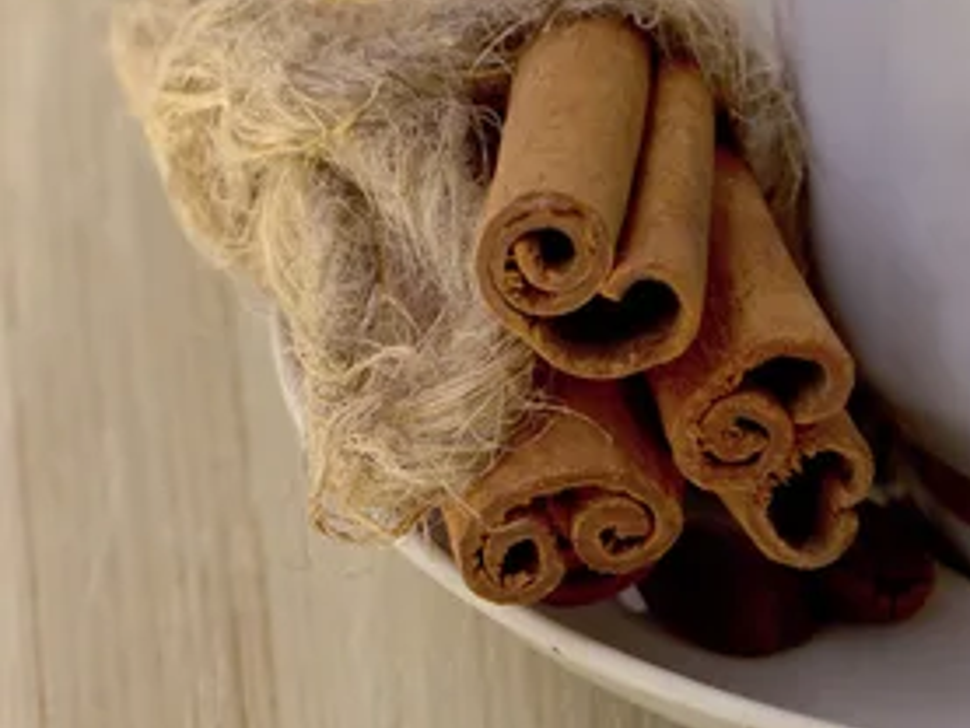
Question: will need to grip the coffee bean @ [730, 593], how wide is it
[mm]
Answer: Somewhere near 9 mm.

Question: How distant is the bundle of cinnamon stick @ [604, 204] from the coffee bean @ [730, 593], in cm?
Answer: Best guess: 4 cm.

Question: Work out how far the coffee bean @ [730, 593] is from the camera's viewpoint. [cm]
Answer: Close to 33 cm.

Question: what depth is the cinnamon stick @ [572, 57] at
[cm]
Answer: It's roughly 34 cm from the lens.

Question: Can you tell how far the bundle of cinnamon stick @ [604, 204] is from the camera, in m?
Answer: Around 0.32 m.

